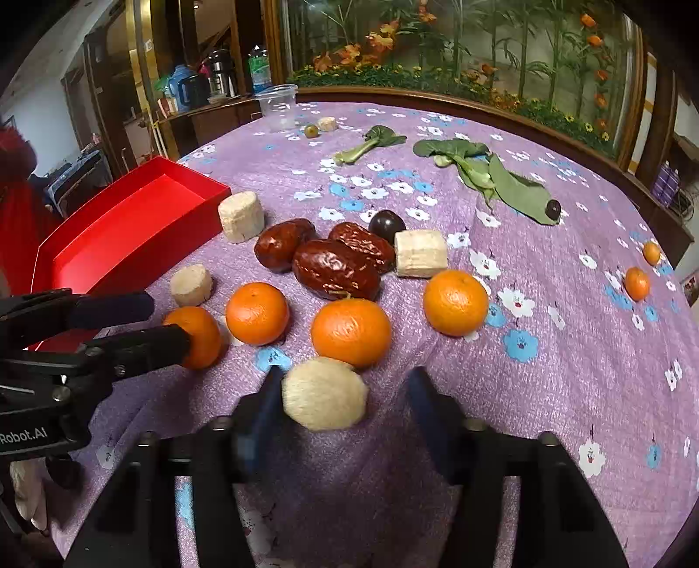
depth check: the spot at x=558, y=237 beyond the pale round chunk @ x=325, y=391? yep
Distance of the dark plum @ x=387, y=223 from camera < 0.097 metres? nope
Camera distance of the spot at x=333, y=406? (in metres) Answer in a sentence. Looking through the camera, the spot at x=333, y=406 is about 0.095 metres away.
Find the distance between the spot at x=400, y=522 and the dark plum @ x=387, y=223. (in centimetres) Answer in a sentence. The straight-line distance between the spot at x=400, y=522 and the dark plum @ x=387, y=223 is 17.1 centimetres.
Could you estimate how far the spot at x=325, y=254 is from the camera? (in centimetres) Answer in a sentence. The spot at x=325, y=254 appears at a camera distance of 14.6 centimetres.
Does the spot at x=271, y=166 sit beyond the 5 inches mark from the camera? yep
